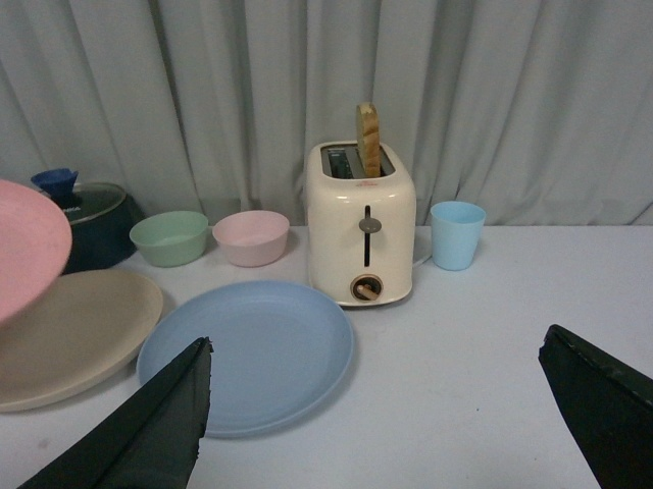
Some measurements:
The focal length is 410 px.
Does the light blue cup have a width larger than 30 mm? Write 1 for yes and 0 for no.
1
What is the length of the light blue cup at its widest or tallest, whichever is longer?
103 mm.
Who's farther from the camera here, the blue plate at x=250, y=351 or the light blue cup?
The light blue cup.
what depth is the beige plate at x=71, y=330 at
491 mm.
